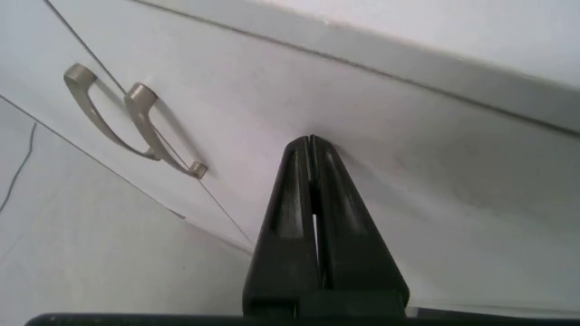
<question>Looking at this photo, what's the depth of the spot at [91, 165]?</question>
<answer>96.0 cm.</answer>
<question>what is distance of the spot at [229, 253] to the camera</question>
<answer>86.6 cm.</answer>
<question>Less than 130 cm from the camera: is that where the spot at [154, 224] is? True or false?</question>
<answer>True.</answer>
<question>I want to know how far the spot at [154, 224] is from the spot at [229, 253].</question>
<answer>24.9 cm.</answer>
